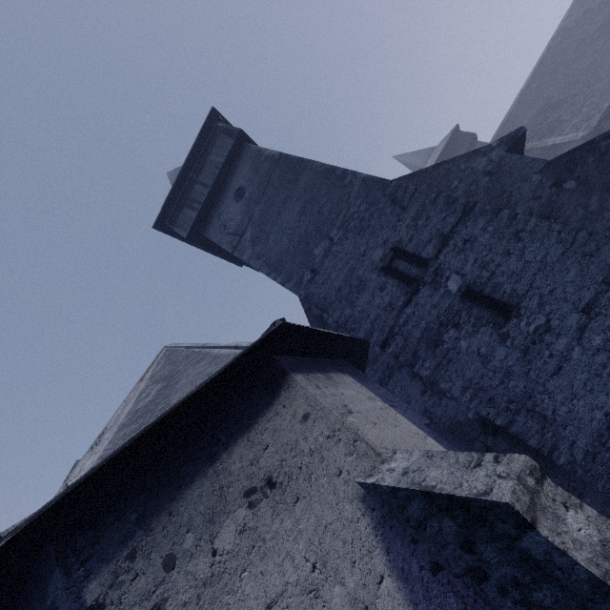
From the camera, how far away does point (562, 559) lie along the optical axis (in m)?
2.31

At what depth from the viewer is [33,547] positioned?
3406mm

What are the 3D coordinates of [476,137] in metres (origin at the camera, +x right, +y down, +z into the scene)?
(12.51, -12.23, 22.30)

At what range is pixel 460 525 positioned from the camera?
2.78 meters

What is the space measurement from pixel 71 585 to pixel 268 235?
24.1 ft

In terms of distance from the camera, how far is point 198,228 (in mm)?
10117

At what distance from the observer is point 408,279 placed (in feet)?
20.4

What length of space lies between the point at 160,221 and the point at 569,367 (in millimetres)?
11475

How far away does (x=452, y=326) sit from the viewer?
5.62 meters

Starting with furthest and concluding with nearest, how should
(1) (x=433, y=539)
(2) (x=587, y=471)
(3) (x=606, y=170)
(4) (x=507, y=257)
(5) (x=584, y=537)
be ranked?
1. (3) (x=606, y=170)
2. (4) (x=507, y=257)
3. (2) (x=587, y=471)
4. (1) (x=433, y=539)
5. (5) (x=584, y=537)

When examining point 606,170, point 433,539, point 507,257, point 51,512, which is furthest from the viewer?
point 606,170

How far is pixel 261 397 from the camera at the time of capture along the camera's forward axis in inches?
175

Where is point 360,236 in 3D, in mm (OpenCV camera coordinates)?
(1274, -1557, 6969)

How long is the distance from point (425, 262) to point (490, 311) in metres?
1.48

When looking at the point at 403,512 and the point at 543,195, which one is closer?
the point at 403,512

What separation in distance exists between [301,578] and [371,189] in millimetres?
6902

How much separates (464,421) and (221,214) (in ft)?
28.3

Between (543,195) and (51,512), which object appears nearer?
(51,512)

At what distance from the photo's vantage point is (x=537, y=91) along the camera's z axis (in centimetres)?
2119

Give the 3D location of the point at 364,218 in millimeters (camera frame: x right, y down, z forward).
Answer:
(1367, -1980, 7000)

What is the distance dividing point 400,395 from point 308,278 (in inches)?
160

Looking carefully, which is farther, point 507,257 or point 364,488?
point 507,257

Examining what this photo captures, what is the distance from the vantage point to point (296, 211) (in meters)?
8.12
